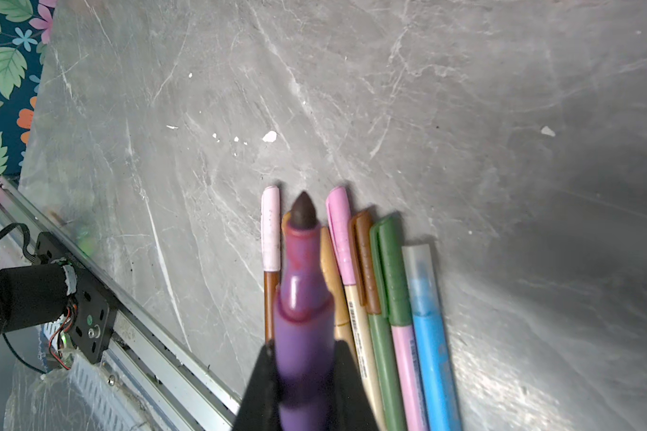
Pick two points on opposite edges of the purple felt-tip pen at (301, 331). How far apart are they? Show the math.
Actual span: about 1.3 cm
Opposite edges: (275, 331), (333, 331)
Span in the image = 333 - 275 = 58 px
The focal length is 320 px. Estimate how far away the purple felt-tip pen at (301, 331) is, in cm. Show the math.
Depth = focal length * actual span / span in the image = 320 * 1.3 / 58 = 7.2 cm
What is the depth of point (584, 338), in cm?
14.9
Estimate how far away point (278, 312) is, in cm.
7.2
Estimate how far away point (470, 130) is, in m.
0.181
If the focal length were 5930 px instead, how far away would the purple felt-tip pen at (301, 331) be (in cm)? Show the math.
Depth = focal length * actual span / span in the image = 5930 * 1.3 / 58 = 132.9 cm
